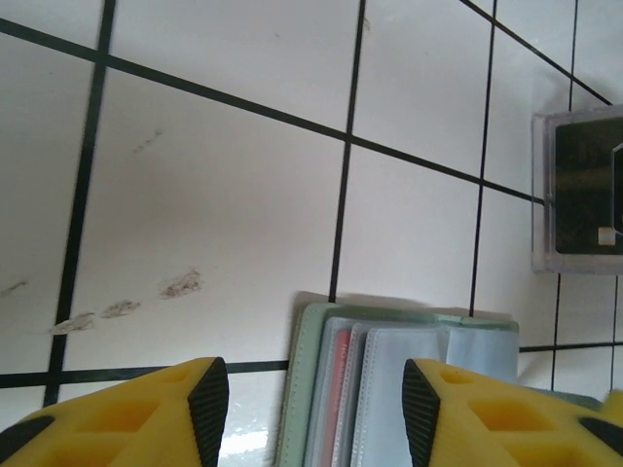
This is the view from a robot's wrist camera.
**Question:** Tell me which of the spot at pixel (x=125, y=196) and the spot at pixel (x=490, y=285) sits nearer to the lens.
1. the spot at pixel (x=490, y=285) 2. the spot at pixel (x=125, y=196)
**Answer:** 2

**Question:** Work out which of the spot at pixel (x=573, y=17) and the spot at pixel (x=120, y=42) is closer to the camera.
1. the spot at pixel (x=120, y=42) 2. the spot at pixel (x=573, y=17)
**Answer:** 1

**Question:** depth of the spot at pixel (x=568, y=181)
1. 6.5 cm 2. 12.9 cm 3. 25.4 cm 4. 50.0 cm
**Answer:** 3

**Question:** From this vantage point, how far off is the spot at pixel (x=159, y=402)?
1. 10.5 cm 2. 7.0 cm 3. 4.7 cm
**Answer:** 2

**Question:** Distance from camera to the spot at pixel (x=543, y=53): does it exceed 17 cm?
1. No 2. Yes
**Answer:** 2

